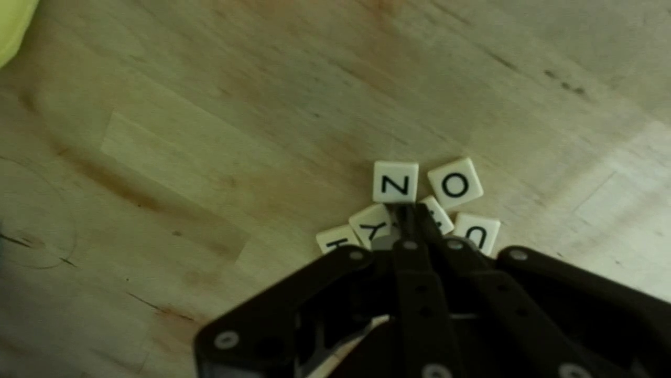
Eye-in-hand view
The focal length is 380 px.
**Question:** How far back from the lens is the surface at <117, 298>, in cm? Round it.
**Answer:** Approx. 22 centimetres

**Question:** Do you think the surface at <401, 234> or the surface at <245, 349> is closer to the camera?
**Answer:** The surface at <245, 349>

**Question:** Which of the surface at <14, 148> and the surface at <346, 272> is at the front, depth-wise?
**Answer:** The surface at <346, 272>

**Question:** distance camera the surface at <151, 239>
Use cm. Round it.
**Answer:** Approx. 20 centimetres

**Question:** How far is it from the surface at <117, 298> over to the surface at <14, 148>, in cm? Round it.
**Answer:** Approx. 10 centimetres

